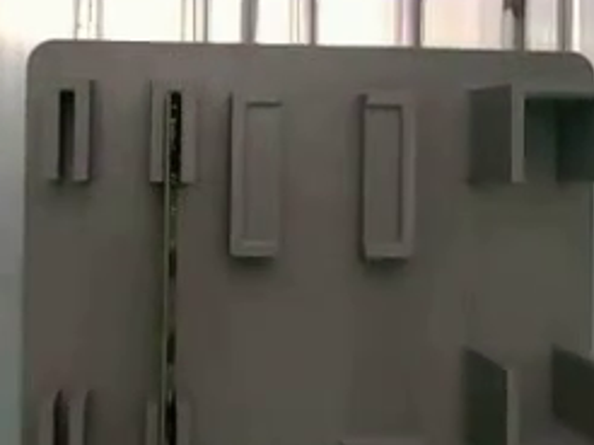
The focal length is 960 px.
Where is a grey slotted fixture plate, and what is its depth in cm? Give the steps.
Position in the image: (385, 305)
Edges: (24, 310), (589, 315)
Size in pixels = sqrt((589 - 24)**2 + (315 - 310)**2) = 565 px
Actual size ~ 20.6 cm
Depth = focal length * actual size / size in pixels = 960 * 20.6 / 565 = 35.0 cm
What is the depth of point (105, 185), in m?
0.343
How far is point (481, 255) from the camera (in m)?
0.348
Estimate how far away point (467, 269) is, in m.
0.347
